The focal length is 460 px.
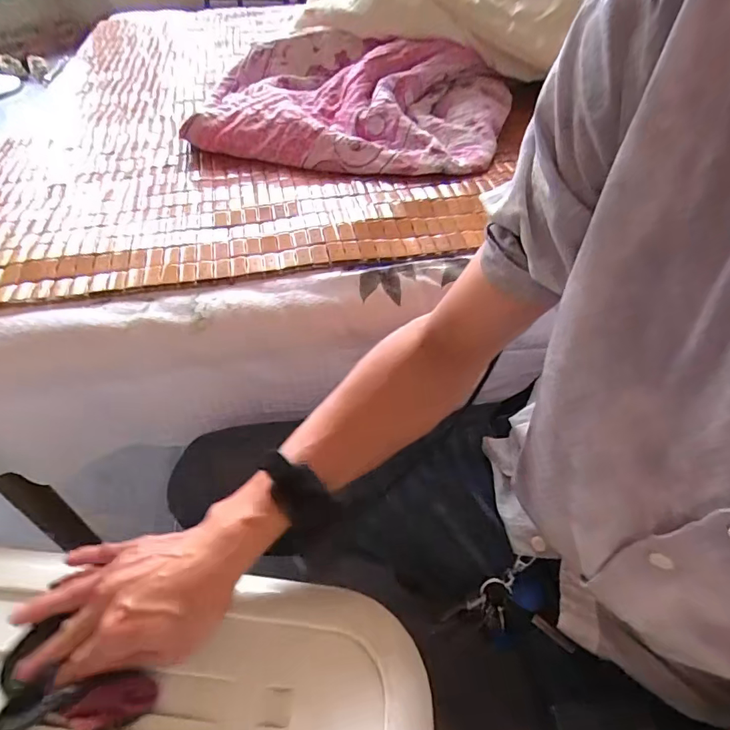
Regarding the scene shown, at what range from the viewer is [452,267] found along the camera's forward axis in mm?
507

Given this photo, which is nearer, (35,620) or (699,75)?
(699,75)

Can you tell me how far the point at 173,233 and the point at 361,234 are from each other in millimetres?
220

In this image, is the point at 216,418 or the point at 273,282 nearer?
the point at 273,282

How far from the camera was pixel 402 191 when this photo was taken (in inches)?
23.53

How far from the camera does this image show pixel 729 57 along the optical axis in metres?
0.170

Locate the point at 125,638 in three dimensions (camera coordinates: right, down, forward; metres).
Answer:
(-0.163, 0.186, 0.315)

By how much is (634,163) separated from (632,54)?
0.044 meters

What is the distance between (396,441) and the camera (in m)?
0.392

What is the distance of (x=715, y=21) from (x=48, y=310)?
521 mm

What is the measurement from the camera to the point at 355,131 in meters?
0.664

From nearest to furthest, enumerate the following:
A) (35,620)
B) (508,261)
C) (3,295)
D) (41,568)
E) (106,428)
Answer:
(508,261)
(35,620)
(41,568)
(3,295)
(106,428)

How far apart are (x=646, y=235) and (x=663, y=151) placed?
0.035 metres

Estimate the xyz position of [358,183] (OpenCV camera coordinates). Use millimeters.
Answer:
(-8, -238, 608)

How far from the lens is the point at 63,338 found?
0.443 meters

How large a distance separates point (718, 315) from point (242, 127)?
0.645 m

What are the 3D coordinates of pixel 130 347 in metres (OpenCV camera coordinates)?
(-0.228, -0.017, 0.450)

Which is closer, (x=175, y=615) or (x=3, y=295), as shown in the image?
(x=175, y=615)

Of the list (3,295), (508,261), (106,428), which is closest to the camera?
(508,261)

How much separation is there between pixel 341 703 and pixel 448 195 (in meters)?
0.543

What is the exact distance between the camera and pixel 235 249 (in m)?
0.517

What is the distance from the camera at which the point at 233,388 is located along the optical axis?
52.5cm

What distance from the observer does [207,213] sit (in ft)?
1.860
